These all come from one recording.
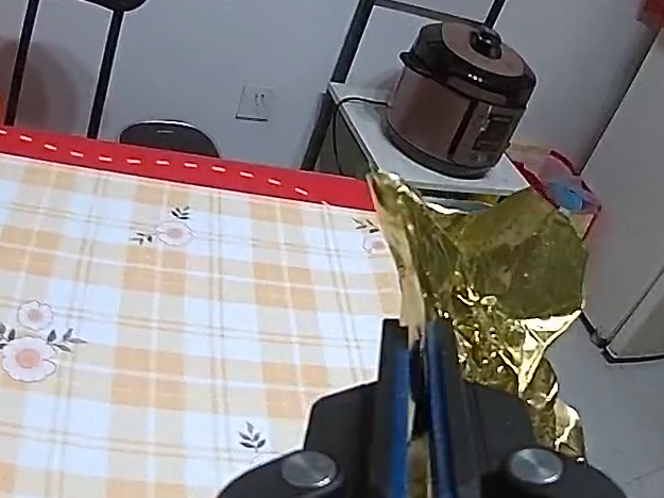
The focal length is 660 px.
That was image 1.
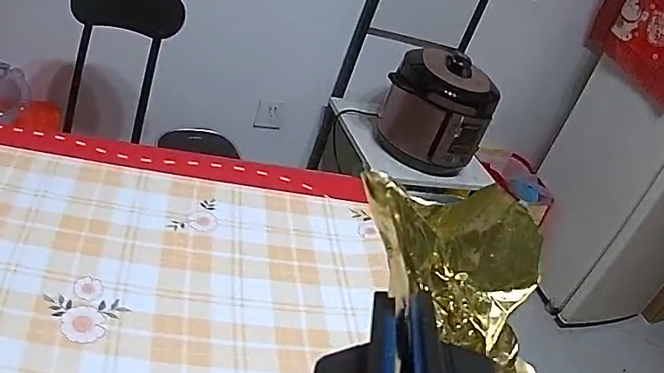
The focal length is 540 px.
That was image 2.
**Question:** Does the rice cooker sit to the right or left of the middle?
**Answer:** Right.

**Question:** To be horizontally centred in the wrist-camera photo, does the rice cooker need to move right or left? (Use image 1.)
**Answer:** Left.

